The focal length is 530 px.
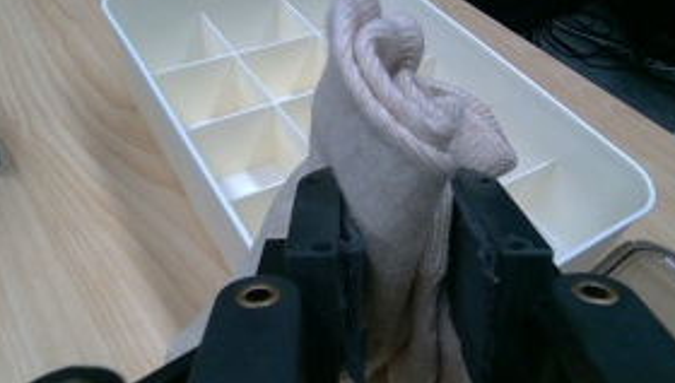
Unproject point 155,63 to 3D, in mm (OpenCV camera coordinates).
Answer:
(-128, -90, 369)

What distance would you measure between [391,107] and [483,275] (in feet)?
0.108

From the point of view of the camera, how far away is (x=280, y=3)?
38.8 centimetres

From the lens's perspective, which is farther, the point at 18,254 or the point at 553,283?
the point at 18,254

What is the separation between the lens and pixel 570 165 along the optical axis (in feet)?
0.979

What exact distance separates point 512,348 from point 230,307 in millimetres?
41

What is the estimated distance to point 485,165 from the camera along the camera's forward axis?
0.328 feet

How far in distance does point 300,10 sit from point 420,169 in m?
0.343

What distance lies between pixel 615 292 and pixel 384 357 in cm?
4.4

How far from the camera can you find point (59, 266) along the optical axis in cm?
28.3

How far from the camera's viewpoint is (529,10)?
5.707 feet

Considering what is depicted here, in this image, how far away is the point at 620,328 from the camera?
61 mm

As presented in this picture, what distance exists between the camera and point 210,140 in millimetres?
306

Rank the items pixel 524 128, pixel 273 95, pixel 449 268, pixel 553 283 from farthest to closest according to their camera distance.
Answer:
pixel 273 95 → pixel 524 128 → pixel 449 268 → pixel 553 283

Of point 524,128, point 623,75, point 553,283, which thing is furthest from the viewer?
point 623,75

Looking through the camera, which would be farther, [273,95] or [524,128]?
[273,95]

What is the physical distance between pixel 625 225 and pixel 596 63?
5.497 feet

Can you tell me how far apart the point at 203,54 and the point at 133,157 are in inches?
3.77

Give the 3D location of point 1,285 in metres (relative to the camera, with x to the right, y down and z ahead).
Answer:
(-0.172, 0.048, 0.273)

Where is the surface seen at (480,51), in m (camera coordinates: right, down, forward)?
(0.090, -0.088, 0.325)

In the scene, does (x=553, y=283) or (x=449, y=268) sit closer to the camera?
(x=553, y=283)

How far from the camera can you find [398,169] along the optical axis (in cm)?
8.8

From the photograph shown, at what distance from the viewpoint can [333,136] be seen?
0.102 m
